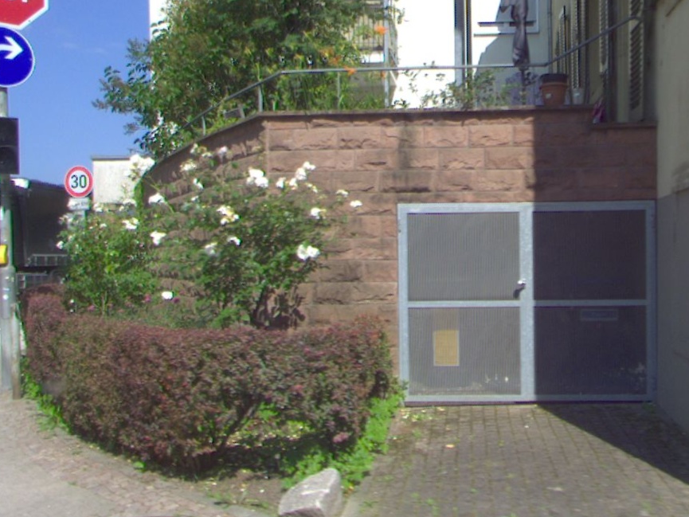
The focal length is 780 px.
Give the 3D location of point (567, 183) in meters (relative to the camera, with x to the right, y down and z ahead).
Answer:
(1.85, -0.60, 6.32)

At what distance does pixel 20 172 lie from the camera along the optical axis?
8.45 metres

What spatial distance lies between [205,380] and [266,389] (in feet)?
1.14

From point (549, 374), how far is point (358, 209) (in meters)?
2.07

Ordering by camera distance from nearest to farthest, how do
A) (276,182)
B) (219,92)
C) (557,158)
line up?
(276,182), (557,158), (219,92)

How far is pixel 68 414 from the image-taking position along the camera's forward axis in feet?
22.6

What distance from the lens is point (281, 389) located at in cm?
445

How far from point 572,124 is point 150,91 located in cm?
573

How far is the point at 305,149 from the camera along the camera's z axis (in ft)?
22.1

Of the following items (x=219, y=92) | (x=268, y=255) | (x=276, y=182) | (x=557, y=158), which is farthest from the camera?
(x=219, y=92)

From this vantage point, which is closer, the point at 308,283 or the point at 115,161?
the point at 308,283

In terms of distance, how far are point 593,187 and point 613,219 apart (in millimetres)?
1661

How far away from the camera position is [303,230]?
215 inches

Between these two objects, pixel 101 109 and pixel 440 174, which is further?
pixel 101 109

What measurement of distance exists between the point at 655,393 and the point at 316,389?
10.6ft

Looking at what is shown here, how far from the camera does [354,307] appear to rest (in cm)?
667

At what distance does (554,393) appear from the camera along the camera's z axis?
6.55 m

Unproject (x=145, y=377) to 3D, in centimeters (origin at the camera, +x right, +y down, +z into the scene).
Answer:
(-117, 69, 489)

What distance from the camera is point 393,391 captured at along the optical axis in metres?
6.45

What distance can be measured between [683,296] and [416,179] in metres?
2.32

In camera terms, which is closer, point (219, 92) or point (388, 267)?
point (388, 267)

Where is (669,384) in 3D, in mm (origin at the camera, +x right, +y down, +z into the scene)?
(2555, 955, 5872)

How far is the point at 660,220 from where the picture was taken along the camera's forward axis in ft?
20.3
